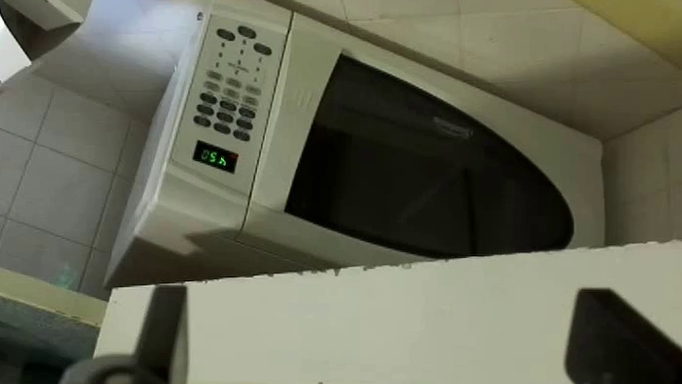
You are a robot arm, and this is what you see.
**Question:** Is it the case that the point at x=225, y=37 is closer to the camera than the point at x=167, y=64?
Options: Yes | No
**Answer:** Yes

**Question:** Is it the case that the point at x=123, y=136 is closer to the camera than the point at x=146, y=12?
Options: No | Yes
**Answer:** No

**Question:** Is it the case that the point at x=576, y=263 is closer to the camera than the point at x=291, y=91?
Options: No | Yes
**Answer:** Yes

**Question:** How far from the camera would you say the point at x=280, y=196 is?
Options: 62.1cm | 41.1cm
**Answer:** 62.1cm

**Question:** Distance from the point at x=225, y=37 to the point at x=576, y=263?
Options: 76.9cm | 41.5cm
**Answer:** 41.5cm

